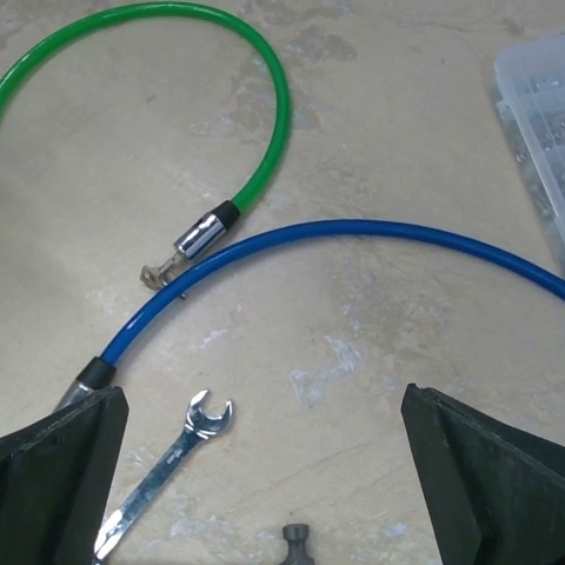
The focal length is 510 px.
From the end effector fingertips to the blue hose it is 28 centimeters.
